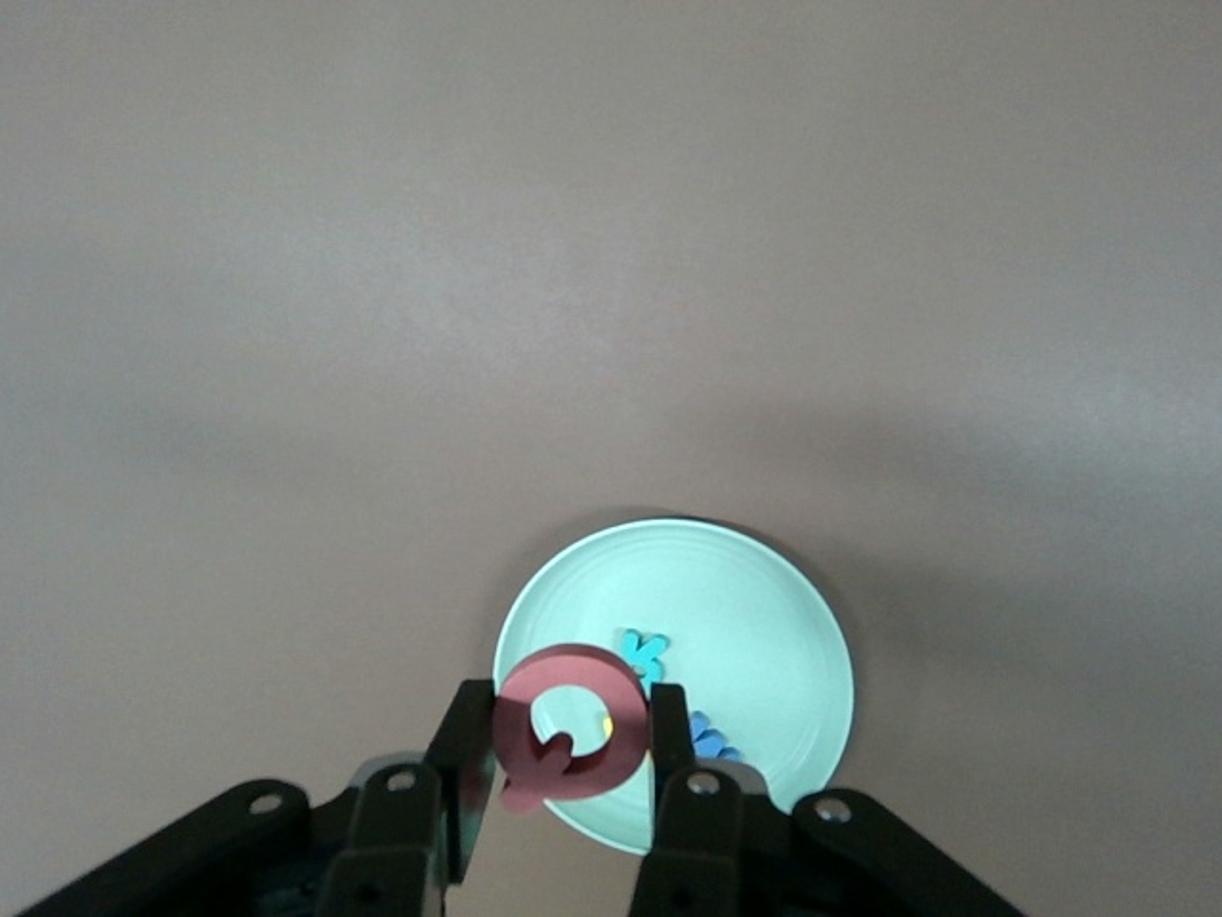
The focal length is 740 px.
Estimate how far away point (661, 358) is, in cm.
41.1
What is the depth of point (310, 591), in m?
0.45
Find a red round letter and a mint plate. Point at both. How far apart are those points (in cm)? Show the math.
Red round letter: pixel (569, 663), depth ≈ 15.1 cm
Mint plate: pixel (783, 633), depth ≈ 41.7 cm
Gap in the image plane ≈ 11.7 cm
Depth gap = 41.7 - 15.1 = 26.6 cm
Total distance = √(gap in the image plane² + depth gap²) = √(11.7² + 26.6²) = 29.1 cm
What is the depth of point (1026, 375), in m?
0.39
